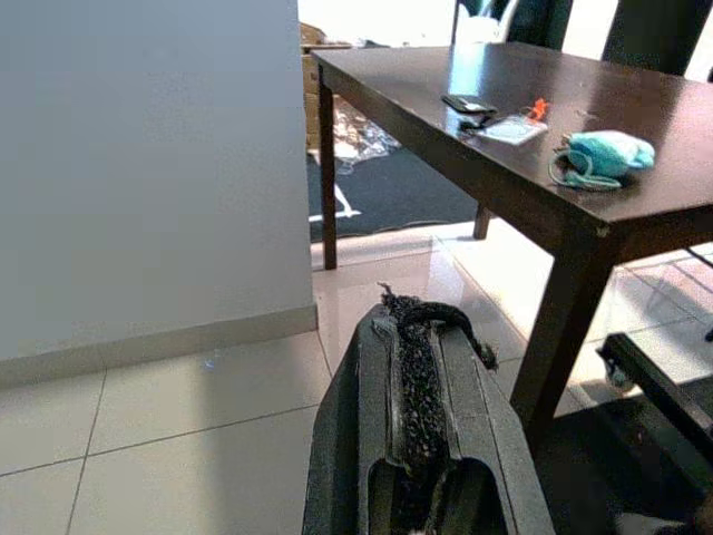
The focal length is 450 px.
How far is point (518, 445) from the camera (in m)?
0.070
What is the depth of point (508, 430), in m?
0.071
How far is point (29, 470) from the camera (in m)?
0.897
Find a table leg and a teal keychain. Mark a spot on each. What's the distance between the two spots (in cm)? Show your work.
Table leg: at (583, 266), depth ≈ 43.0 cm
Teal keychain: at (603, 156), depth ≈ 46.8 cm
Difference across the image ≈ 12.2 cm
Depth difference = 46.8 − 43.0 = 3.8 cm
Straight-line distance = √(difference across the image² + depth difference²) = √(12.2² + 3.8²) = 12.8 cm
